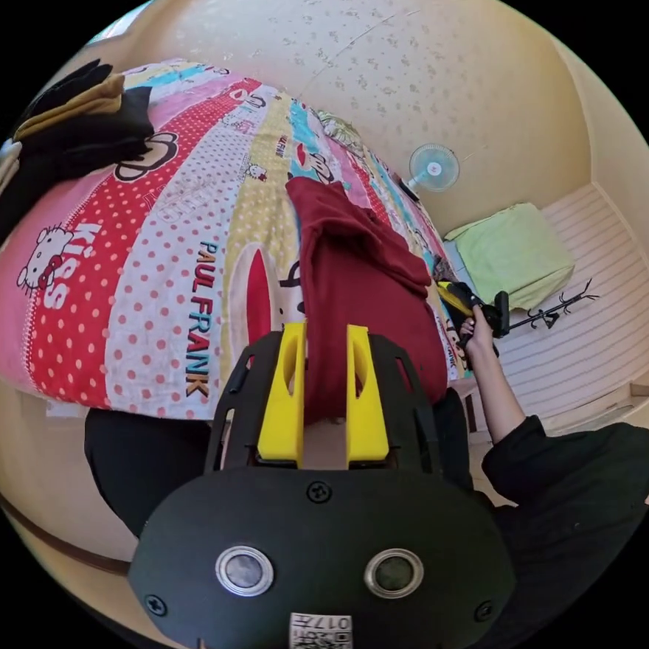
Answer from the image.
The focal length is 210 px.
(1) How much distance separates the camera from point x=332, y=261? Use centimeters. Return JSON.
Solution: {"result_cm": 36.9}
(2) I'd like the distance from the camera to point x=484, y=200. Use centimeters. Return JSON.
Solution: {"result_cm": 162.3}
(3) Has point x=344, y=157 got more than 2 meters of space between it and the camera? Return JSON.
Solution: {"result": false}
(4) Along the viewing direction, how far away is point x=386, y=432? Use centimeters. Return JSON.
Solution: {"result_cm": 6.7}
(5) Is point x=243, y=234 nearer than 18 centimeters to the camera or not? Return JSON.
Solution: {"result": false}
